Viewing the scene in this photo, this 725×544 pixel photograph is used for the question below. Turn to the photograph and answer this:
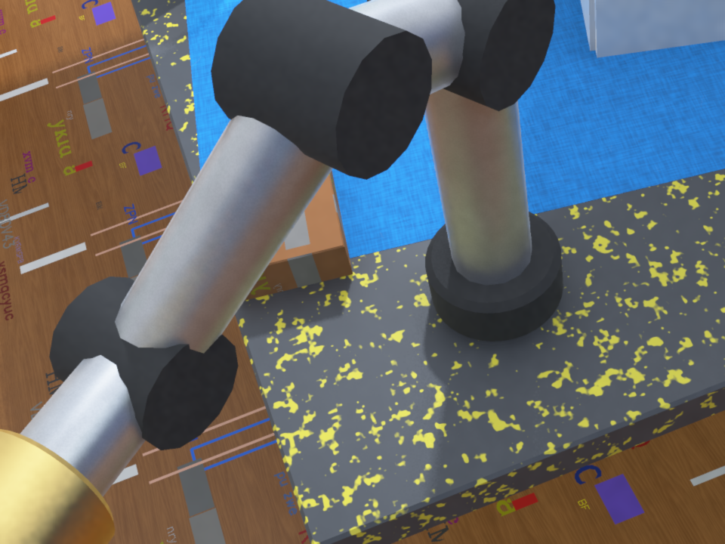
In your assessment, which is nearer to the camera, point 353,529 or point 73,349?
point 73,349

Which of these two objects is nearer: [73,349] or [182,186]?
[73,349]

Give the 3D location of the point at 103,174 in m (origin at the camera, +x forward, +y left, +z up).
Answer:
(1.640, 0.381, 0.142)

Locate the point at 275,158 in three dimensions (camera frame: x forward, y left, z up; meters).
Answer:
(0.419, 0.033, 0.043)

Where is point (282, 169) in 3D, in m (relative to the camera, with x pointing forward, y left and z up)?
(0.421, 0.030, 0.039)

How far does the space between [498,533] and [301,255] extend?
2.129 ft

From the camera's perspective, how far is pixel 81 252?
5.095ft

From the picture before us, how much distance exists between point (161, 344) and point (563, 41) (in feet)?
1.318

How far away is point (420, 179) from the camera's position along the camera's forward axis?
699 millimetres

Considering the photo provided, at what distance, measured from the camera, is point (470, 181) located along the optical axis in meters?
0.533

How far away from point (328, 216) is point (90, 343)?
0.686 feet

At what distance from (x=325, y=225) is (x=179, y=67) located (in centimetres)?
22.5

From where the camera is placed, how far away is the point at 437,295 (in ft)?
1.995

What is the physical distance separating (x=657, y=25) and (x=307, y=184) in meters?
0.374

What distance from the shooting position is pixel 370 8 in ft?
1.412

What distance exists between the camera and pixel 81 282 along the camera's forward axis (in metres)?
1.520

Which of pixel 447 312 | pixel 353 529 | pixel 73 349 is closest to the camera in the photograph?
pixel 73 349

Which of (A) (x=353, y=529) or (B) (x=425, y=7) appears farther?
(A) (x=353, y=529)

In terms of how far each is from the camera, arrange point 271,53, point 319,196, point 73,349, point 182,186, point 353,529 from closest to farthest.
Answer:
1. point 271,53
2. point 73,349
3. point 353,529
4. point 319,196
5. point 182,186

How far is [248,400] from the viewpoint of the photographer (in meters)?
1.355

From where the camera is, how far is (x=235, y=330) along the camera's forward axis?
1423mm

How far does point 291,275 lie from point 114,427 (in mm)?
210

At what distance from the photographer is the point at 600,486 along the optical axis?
47.49 inches
